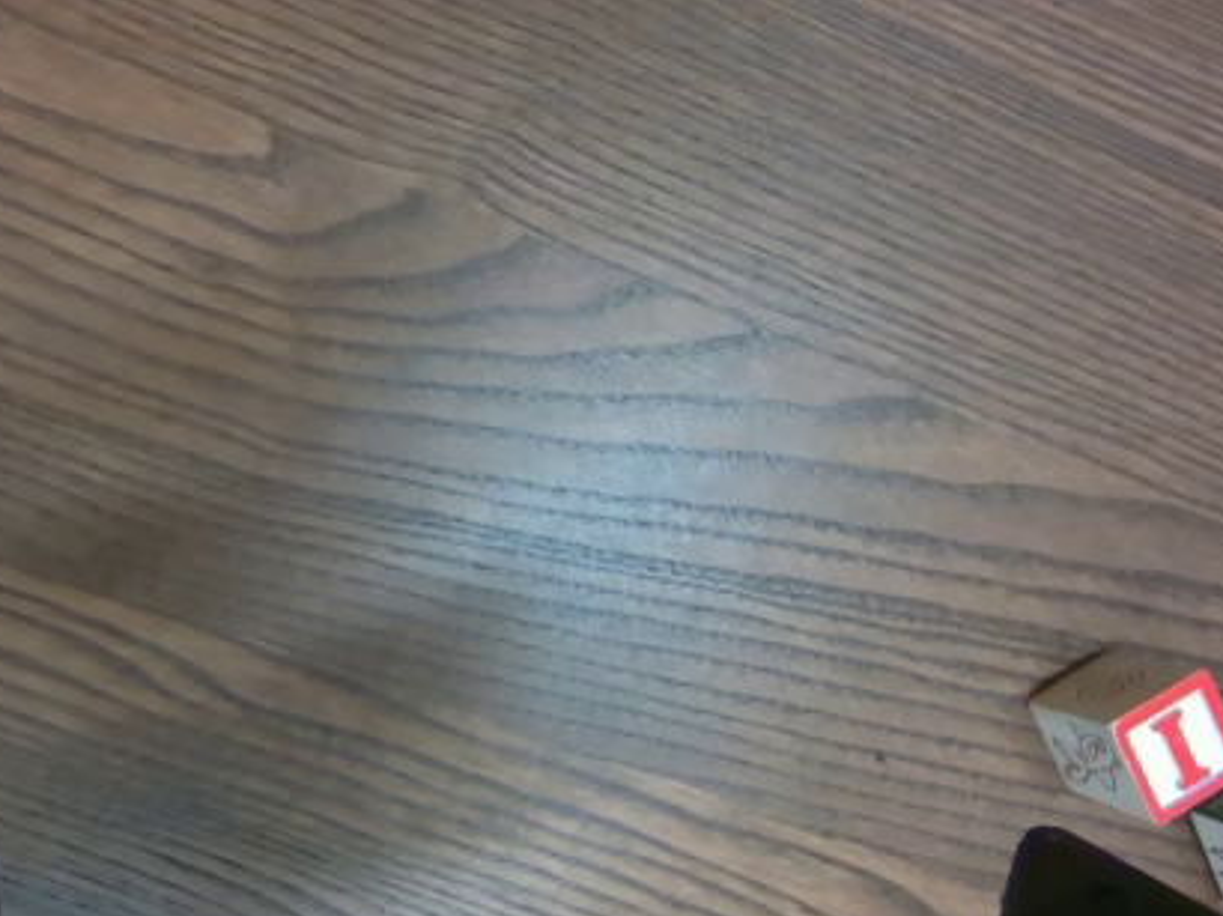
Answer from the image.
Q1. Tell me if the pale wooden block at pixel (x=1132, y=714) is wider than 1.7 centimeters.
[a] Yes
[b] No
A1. [a] Yes

